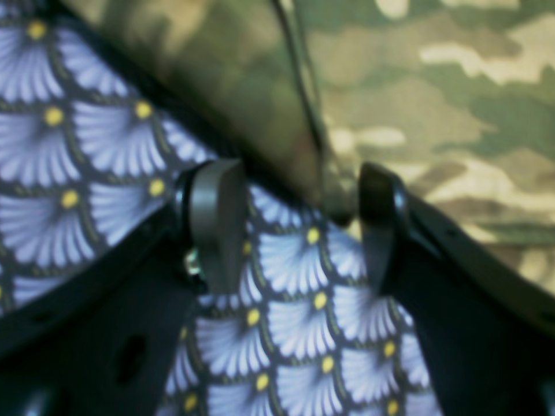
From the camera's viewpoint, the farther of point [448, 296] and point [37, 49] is point [37, 49].
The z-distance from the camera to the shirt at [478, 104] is 12.5 centimeters.
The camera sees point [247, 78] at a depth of 10.4 centimeters.
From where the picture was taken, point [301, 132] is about 10.8 centimeters away.
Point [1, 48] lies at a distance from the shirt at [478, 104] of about 17.7 centimeters.
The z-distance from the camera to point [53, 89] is 11.4 centimeters.
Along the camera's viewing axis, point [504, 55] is 12.8 centimeters out.
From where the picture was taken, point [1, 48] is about 11.2 centimeters away.
